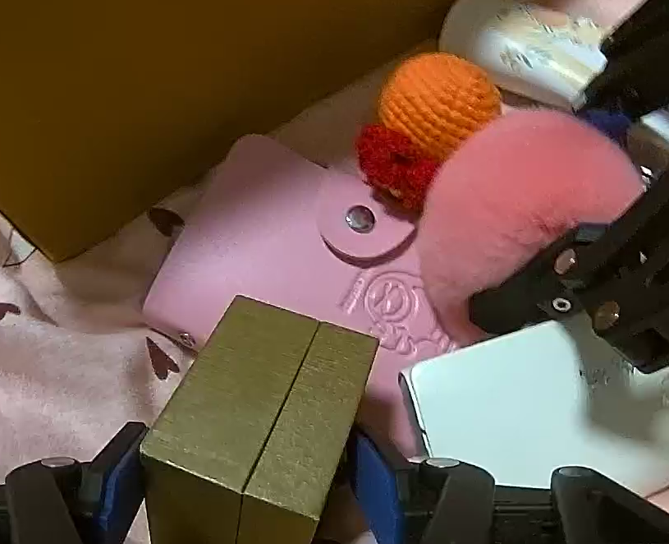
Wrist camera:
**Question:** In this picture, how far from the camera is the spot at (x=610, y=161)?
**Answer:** 164 millimetres

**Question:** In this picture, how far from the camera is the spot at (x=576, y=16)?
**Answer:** 232 millimetres

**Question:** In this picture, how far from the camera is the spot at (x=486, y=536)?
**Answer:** 79 millimetres

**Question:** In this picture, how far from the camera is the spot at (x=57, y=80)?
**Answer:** 151 millimetres

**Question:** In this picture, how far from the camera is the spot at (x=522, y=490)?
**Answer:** 99 millimetres

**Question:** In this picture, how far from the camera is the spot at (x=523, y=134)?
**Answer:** 167 millimetres

